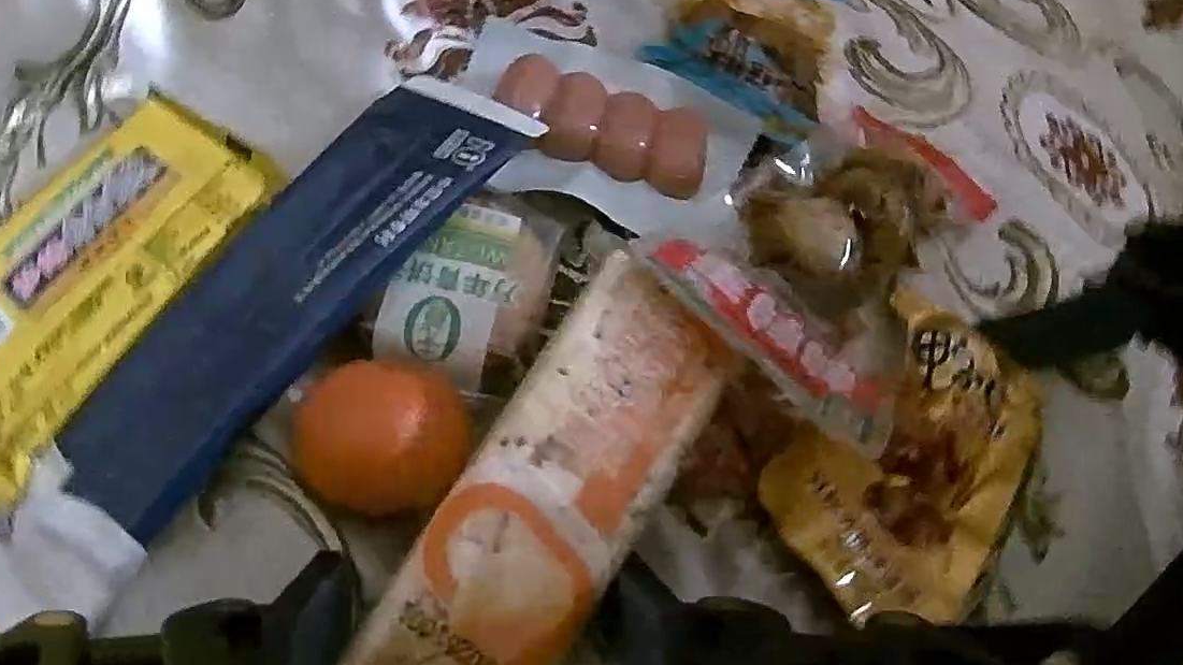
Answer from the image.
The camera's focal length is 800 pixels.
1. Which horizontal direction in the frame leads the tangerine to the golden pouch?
right
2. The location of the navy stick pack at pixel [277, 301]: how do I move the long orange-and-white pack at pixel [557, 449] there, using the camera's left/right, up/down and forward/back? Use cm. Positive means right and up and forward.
-5.8, 3.0, 2.6
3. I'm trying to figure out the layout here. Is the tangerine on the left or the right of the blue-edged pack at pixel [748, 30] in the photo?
left
